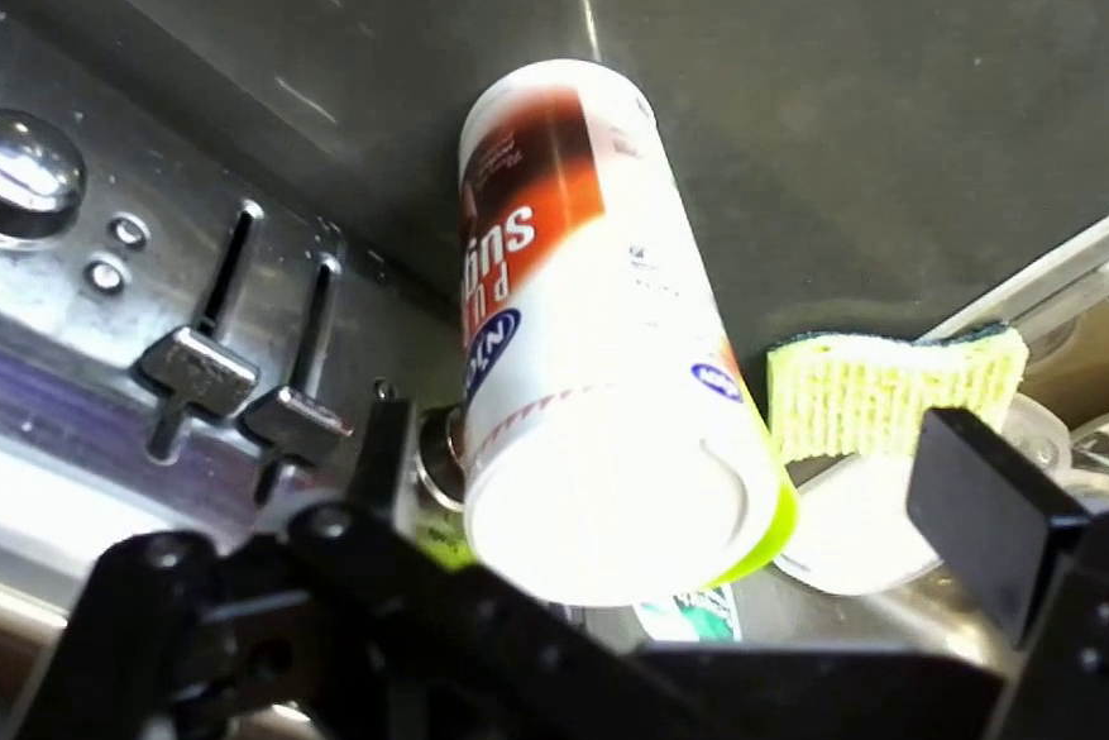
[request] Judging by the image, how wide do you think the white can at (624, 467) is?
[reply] 7.1 centimeters
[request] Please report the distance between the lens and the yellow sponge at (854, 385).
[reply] 43.6 centimeters
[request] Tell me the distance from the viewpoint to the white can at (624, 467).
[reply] 21.7 centimeters
